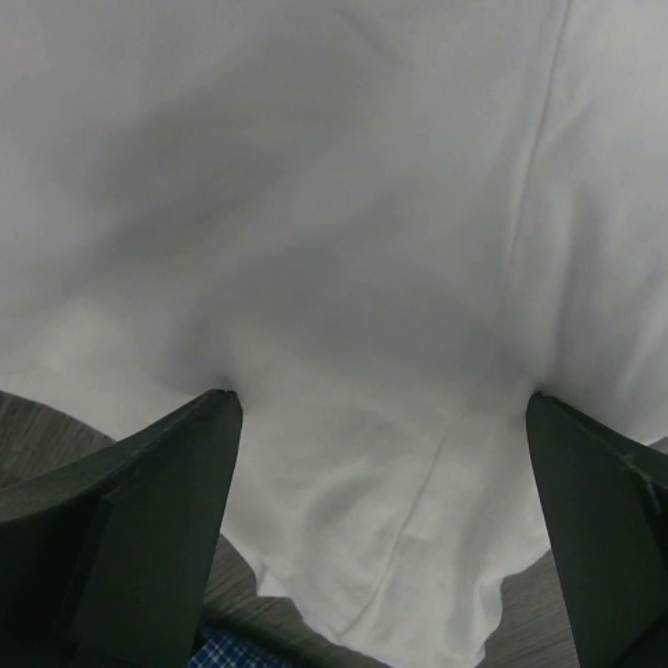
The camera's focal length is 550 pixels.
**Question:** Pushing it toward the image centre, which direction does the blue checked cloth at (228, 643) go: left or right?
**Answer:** right

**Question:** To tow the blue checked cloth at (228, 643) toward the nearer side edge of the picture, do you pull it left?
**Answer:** yes

